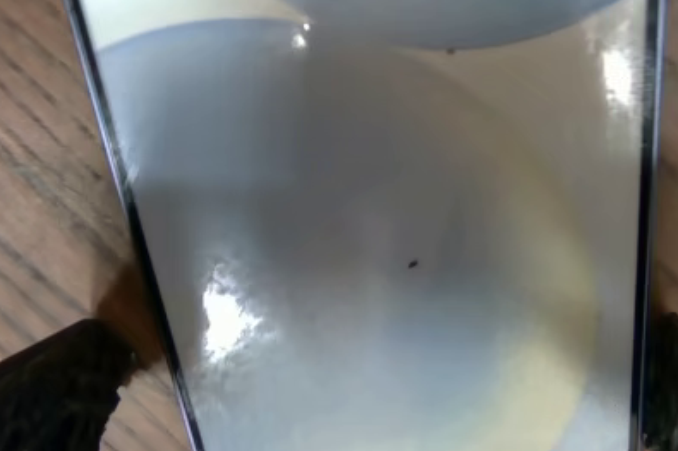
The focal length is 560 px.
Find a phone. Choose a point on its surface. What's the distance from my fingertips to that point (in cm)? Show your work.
Where the fingertips would meet: pixel (382, 352), depth ~ 9.5 cm
Phone: pixel (369, 33), depth ~ 7.8 cm
Ahead = object depth - fingertip depth = 7.8 - 9.5 = -1.7 cm
Right of the fingertips ~ -0.2 cm
Down from the fingertips ~ -5.1 cm
Straight-line distance = sqrt(ahead**2 + right**2 + down**2) = sqrt((-1.7)**2 + (-0.2)**2 + (-5.1)**2) = 5.4 cm
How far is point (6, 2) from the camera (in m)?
0.080
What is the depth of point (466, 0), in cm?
7.7
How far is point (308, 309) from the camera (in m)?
0.091
